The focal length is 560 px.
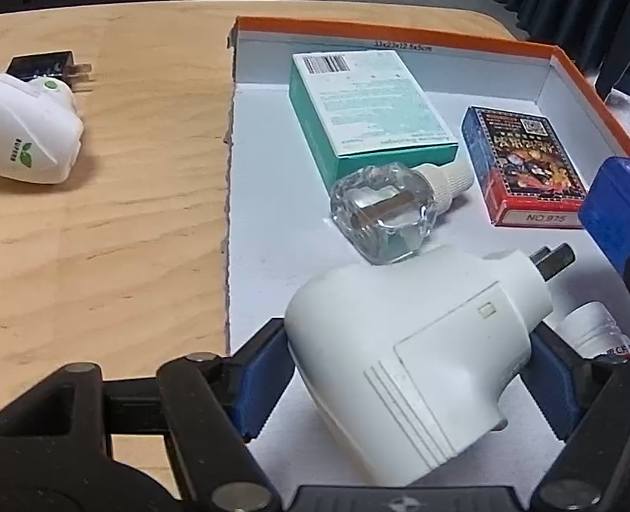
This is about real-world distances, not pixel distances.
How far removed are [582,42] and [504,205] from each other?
3.839ft

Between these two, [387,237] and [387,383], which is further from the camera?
[387,237]

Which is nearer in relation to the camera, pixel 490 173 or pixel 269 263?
pixel 269 263

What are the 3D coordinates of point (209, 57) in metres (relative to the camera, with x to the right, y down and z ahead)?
(-0.078, -0.137, 0.371)

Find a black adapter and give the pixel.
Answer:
(44,66)

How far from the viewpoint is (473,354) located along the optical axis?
4.68 inches

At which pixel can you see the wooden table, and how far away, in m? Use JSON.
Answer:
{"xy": [111, 232], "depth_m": 0.262}

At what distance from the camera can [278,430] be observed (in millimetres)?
207

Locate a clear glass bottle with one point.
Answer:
(384, 212)

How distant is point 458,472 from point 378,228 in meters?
0.113

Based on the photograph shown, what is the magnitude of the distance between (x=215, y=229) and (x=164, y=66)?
158mm

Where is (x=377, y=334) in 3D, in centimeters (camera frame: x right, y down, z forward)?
(1.3, 1.7, 11.9)

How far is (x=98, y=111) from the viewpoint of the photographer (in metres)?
0.321

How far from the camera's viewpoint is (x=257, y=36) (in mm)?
325

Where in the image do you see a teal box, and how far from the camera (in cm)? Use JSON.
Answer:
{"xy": [369, 111], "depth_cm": 29.0}

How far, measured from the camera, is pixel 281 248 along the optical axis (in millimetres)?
264

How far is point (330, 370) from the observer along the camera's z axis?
0.122 m

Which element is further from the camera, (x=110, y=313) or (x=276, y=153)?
(x=276, y=153)

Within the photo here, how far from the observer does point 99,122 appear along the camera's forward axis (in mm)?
315

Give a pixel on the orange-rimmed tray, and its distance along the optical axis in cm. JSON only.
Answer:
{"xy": [590, 97], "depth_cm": 31.3}

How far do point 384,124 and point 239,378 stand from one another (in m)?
0.203

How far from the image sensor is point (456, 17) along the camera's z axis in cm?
46.6

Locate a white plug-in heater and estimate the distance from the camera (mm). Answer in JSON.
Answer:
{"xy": [426, 366], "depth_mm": 116}
